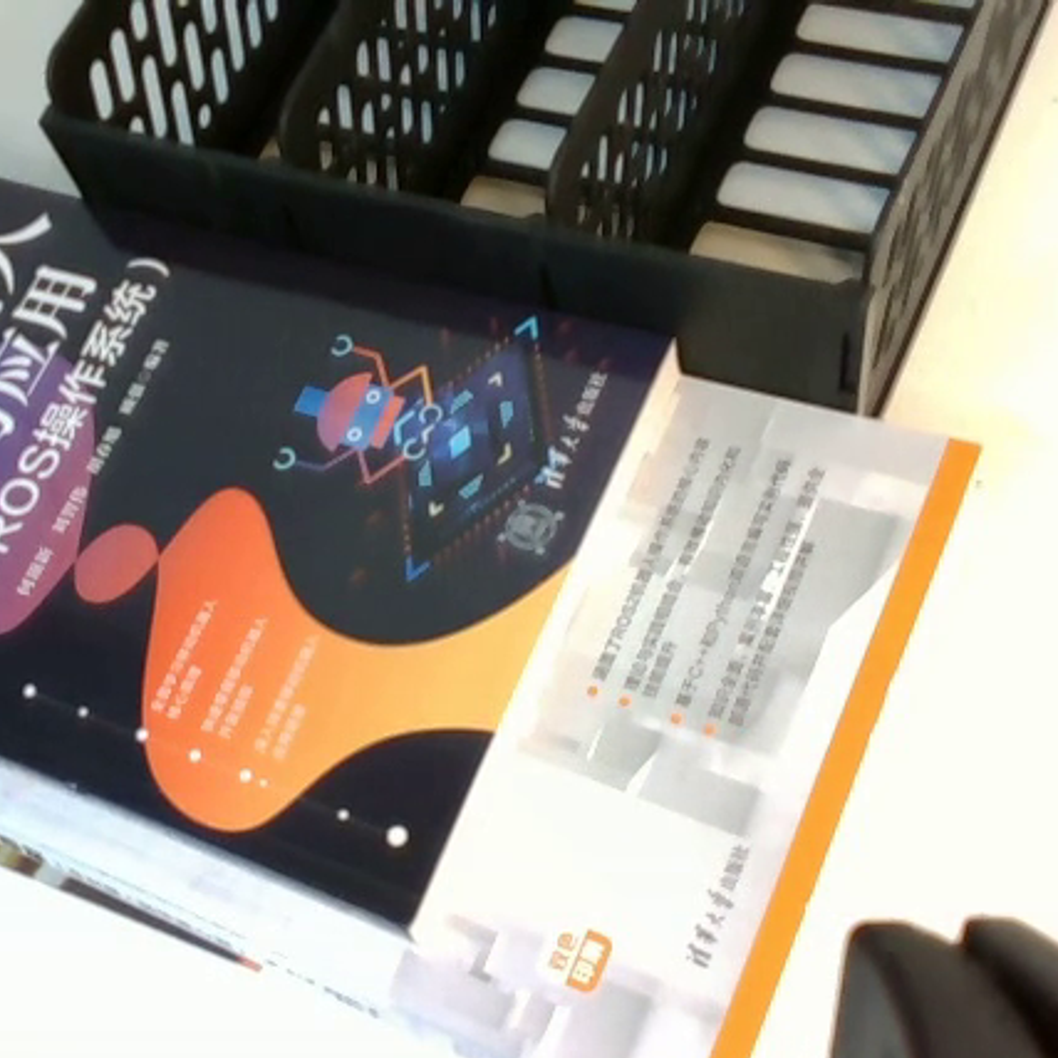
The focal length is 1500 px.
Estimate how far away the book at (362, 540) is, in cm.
42.1
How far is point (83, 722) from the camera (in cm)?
40.1
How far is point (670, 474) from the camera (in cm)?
40.5
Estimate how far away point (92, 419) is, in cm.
44.1
